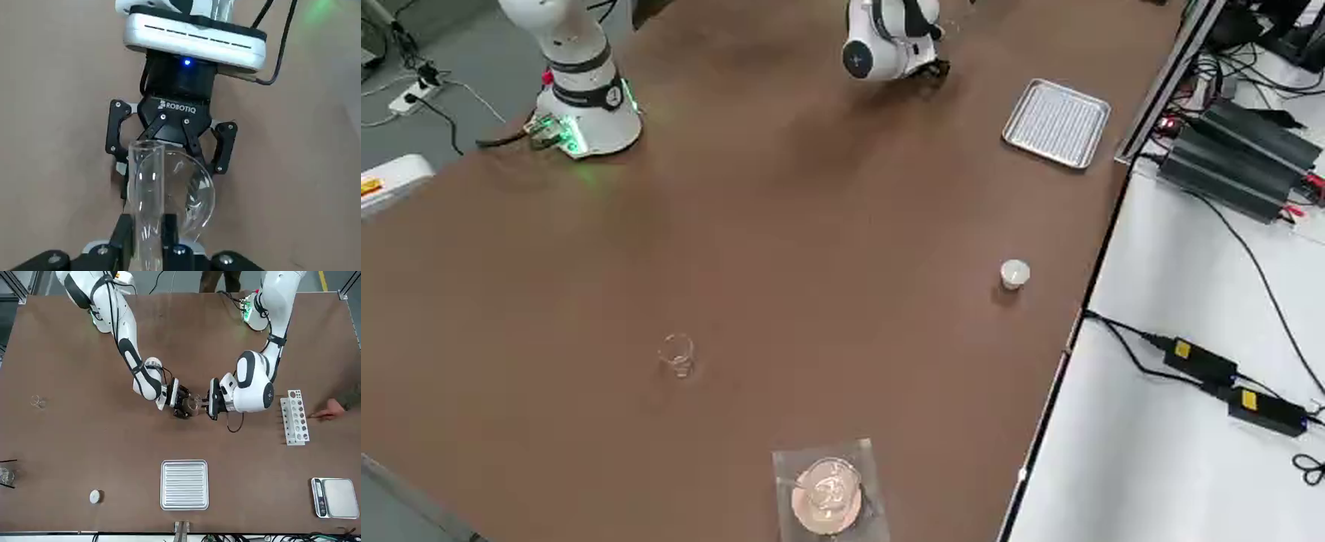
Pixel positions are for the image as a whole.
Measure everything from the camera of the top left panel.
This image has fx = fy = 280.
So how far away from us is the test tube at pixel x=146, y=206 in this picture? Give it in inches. 5.6
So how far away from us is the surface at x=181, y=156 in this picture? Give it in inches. 10.7
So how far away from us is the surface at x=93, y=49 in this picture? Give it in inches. 15.9
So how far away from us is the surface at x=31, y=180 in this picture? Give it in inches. 11.6
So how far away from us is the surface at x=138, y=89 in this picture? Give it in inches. 15.4
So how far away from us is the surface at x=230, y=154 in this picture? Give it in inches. 12.1
